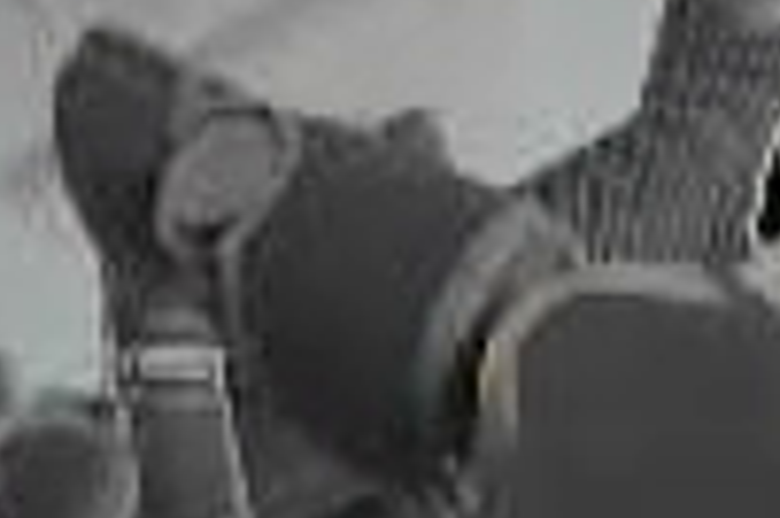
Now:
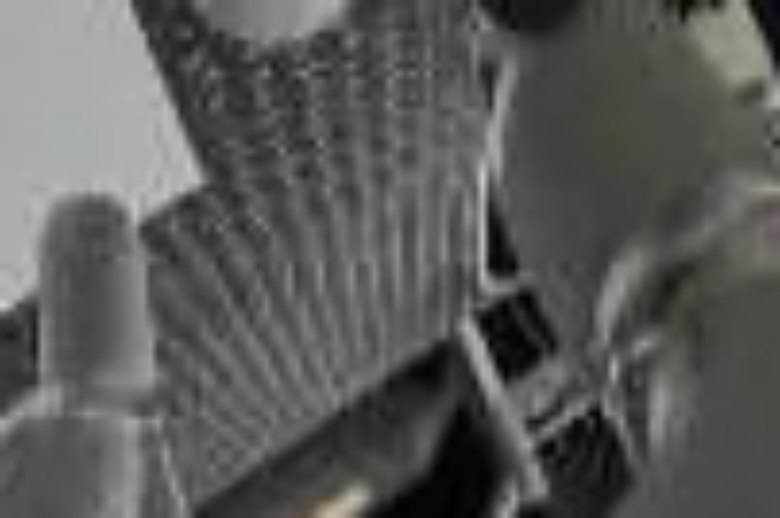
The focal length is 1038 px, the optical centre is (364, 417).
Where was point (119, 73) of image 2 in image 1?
[633, 28]
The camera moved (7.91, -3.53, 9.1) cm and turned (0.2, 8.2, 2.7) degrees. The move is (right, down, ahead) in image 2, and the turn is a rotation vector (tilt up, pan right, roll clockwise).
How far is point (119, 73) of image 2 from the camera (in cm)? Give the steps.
Match in image 1: (633, 28)
Lens distortion: too large to triangulate
Estimated depth ≈ 19.7 cm
